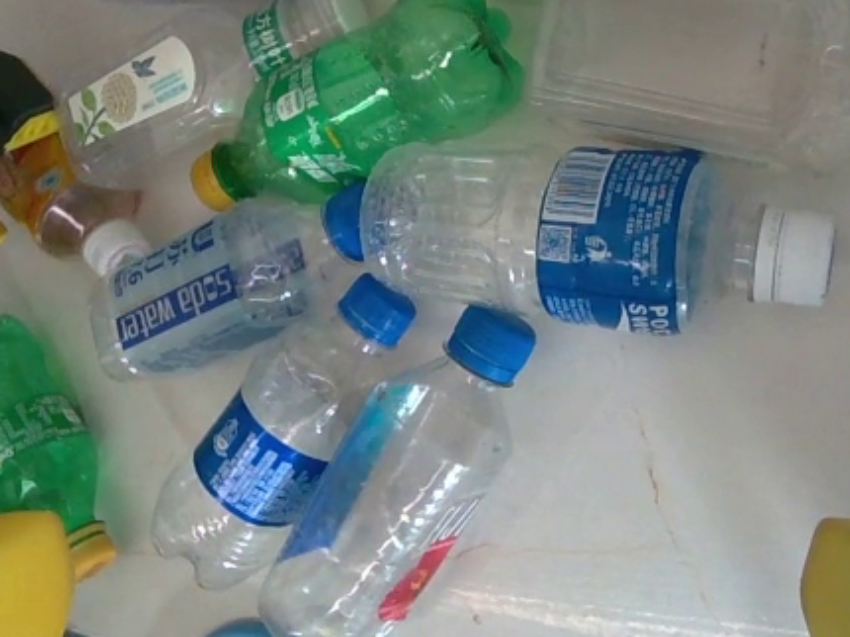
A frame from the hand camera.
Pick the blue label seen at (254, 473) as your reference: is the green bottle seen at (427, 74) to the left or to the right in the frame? right
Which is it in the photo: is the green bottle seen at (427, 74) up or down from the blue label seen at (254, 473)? up
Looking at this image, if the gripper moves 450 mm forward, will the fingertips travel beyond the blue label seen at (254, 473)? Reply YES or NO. YES
